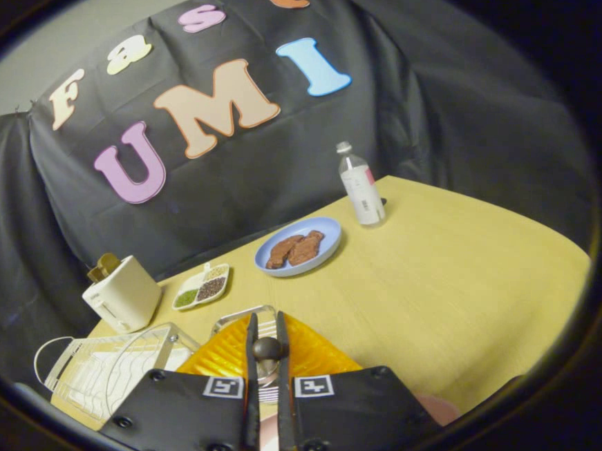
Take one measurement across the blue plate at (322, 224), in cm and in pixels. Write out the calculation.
Real span: about 19.9 cm
Edges: (259, 268), (340, 227)
Apparent span = sqrt((340 - 259)^2 + (268 - 227)^2) = 91 px
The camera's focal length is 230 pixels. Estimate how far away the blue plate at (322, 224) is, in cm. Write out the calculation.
Depth = focal length * real span / apparent span = 230 * 19.9 / 91 = 50.3 cm
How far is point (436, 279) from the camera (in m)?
0.239
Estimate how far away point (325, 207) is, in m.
0.639
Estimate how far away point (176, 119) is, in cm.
67.3
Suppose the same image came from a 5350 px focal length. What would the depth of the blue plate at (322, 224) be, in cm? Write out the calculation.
Depth = focal length * real span / apparent span = 5350 * 19.9 / 91 = 1169.9 cm
